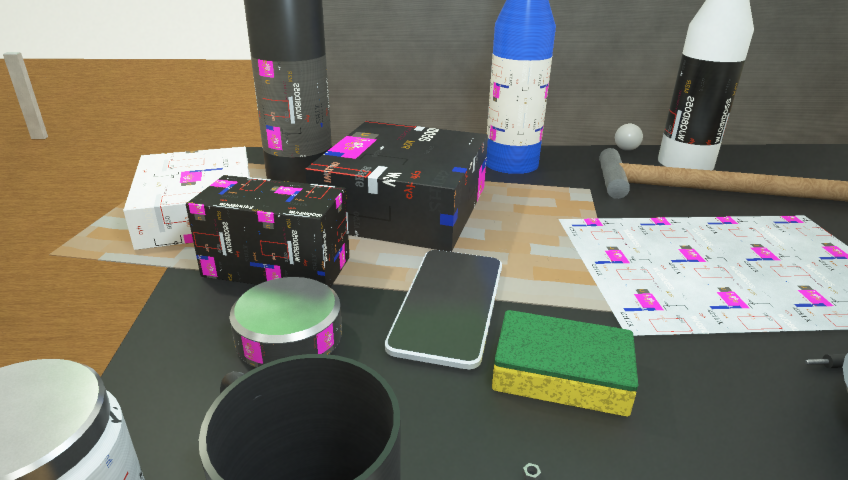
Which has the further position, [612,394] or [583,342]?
[583,342]

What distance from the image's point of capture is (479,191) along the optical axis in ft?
2.28

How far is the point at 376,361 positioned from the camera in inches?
17.39

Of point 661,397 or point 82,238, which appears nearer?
point 661,397

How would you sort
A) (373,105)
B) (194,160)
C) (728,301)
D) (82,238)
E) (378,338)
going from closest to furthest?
(378,338) < (728,301) < (82,238) < (194,160) < (373,105)

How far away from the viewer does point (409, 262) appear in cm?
56.7

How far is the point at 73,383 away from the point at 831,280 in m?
0.63

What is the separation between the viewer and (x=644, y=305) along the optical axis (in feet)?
1.67

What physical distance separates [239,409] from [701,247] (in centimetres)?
50.7

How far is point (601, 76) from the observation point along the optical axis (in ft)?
3.35

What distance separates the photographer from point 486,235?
618 mm

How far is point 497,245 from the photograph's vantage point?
600 millimetres

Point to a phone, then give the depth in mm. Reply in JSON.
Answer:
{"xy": [446, 310], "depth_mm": 485}

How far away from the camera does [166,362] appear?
17.19 inches

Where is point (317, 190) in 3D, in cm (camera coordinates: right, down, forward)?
(-9.9, -4.6, 52.7)

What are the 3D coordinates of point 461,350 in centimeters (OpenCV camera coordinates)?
(2.9, 8.6, 44.0)

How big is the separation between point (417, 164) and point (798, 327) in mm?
380

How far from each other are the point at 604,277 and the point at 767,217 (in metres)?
0.27
